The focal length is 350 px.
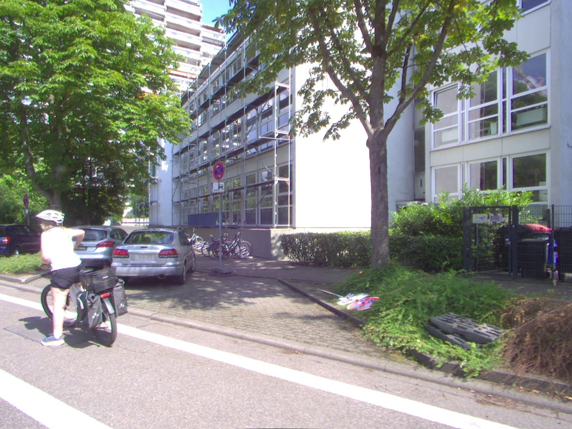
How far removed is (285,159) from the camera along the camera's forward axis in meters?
16.5

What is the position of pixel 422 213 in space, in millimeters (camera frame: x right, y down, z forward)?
(4525, -27, 11764)

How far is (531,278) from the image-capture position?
9.47m

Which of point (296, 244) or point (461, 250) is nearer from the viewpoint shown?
point (461, 250)

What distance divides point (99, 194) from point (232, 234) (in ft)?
26.8

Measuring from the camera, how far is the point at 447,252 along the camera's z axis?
33.5ft

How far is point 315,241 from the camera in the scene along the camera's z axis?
1247cm

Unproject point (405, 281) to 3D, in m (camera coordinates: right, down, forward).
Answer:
(2.25, 1.22, 6.68)

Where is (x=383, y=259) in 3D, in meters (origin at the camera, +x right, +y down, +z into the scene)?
(1.95, 0.86, 7.06)

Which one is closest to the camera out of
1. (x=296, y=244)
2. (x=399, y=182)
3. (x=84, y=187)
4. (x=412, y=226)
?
(x=412, y=226)

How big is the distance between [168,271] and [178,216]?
78.1ft

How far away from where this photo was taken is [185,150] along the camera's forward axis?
2872cm

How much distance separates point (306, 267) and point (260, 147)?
335 inches

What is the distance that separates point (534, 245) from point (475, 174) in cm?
1176

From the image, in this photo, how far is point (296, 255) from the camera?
1286 centimetres

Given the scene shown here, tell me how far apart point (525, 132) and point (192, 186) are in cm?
2256

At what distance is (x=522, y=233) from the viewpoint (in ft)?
34.7

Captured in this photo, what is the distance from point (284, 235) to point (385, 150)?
28.4ft

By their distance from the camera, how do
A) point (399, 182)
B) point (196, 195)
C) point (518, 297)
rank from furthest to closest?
point (196, 195) > point (399, 182) > point (518, 297)

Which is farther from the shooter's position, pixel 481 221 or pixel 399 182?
pixel 399 182

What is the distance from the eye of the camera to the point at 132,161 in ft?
52.6

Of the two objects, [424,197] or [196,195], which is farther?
[196,195]

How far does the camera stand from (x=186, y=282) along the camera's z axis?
946 cm
